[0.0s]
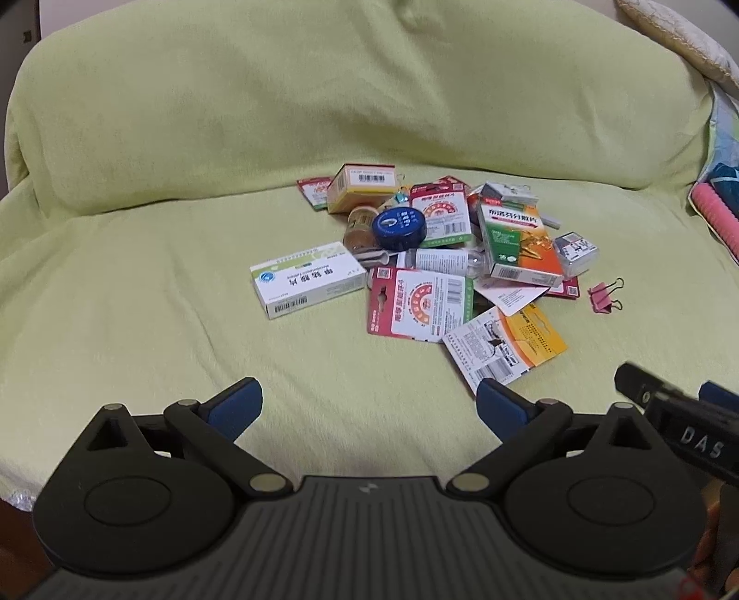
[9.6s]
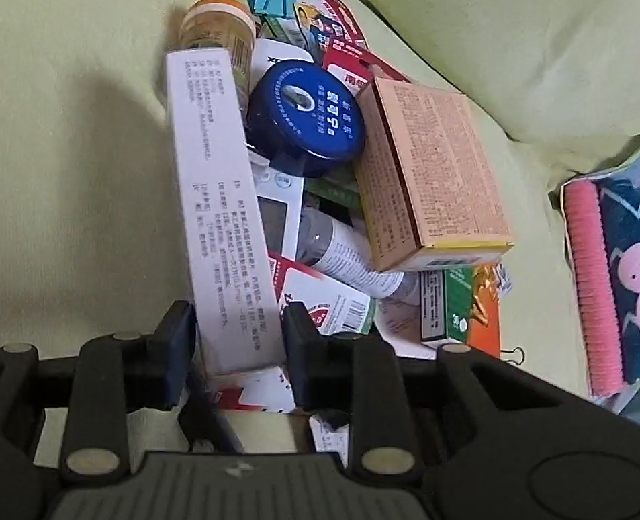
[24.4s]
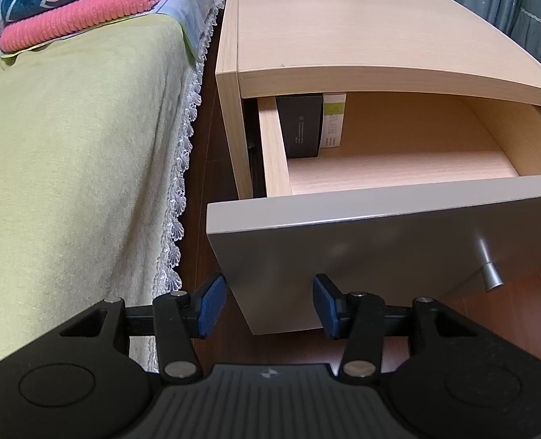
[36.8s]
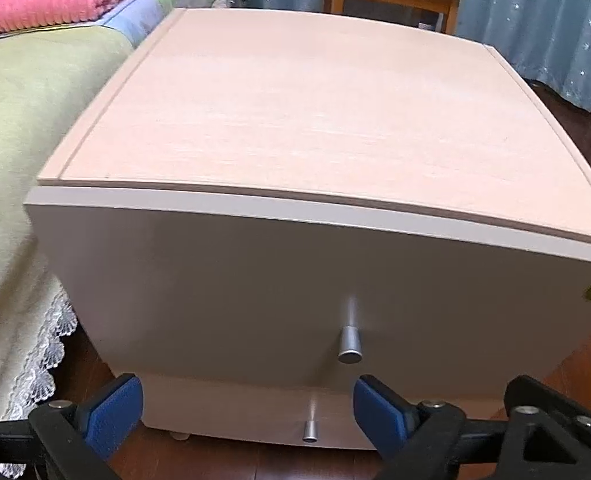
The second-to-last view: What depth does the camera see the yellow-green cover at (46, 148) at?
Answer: Somewhere near 26.3 centimeters.
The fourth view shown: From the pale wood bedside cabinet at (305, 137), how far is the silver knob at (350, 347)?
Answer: 13.5 centimeters or so.
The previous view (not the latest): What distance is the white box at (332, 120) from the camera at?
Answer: That's 29.4 centimeters.
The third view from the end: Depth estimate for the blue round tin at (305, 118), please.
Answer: Depth: 25.5 centimeters.
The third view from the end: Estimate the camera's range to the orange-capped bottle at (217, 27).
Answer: It's 25.6 centimeters away.
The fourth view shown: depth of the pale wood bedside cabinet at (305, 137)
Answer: Roughly 26.5 centimeters.
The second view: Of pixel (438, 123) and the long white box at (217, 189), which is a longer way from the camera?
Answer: I think pixel (438, 123).
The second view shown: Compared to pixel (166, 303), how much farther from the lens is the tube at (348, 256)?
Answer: It's 5.4 centimeters farther away.
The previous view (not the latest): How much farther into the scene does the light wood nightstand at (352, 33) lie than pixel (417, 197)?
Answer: 11.8 centimeters more distance.
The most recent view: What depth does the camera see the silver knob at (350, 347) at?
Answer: The silver knob at (350, 347) sits about 26.6 centimeters away.
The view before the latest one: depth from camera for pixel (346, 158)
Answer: It's 31.5 centimeters away.
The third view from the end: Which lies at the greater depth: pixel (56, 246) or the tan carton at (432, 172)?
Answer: The tan carton at (432, 172) sits farther back.
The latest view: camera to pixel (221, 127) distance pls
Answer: About 26.6 centimeters from the camera.
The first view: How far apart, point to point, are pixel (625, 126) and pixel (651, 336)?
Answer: They're about 56.2 centimeters apart.
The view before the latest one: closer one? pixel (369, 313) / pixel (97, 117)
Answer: The closer one is pixel (369, 313).
